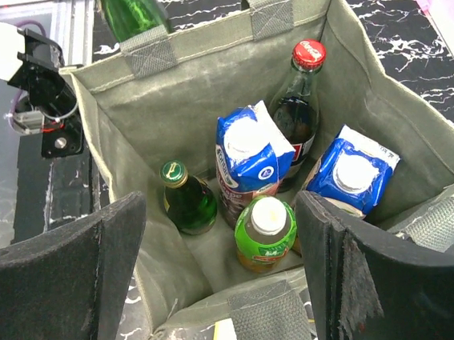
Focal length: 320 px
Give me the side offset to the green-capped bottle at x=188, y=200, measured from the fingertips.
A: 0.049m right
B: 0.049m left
B
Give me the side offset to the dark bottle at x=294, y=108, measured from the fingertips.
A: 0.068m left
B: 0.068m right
B
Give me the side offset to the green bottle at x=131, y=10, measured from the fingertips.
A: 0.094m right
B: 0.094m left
B
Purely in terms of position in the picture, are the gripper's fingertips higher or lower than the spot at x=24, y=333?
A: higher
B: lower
A
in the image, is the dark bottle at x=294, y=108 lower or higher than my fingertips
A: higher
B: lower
A
